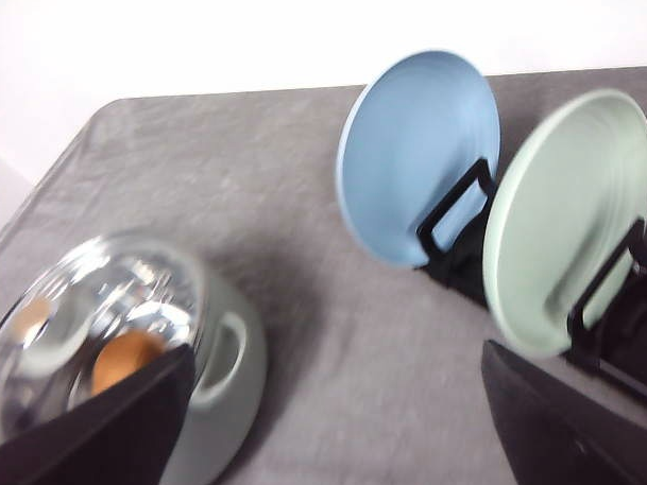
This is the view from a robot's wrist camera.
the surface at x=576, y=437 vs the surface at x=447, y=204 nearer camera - the surface at x=576, y=437
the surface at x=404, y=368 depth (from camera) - 458 mm
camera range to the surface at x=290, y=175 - 675 mm
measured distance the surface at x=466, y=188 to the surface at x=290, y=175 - 281 mm
